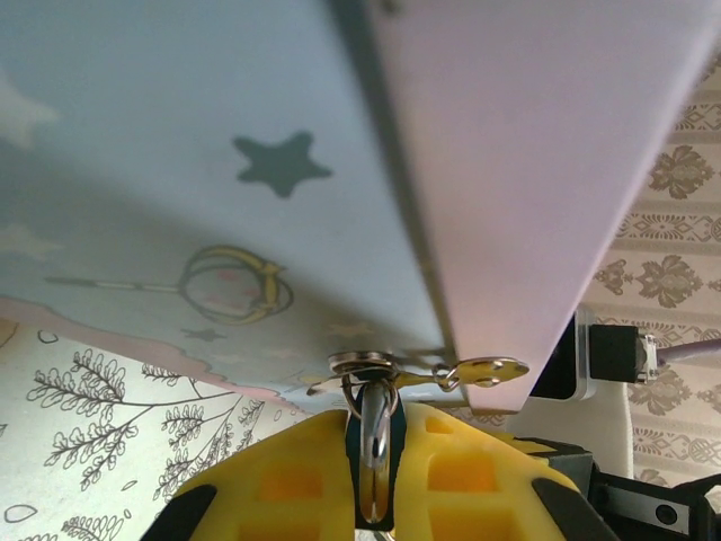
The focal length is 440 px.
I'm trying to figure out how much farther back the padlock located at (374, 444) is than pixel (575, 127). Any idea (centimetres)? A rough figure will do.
4 cm.
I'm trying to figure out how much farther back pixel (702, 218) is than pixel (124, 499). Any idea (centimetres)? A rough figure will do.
44 cm.
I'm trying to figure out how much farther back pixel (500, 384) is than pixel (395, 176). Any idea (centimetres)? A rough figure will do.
6 cm.
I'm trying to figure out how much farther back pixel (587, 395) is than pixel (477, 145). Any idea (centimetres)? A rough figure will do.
14 cm.
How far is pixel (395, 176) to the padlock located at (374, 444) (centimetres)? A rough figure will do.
5 cm.
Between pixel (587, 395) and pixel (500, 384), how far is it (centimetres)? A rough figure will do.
11 cm.
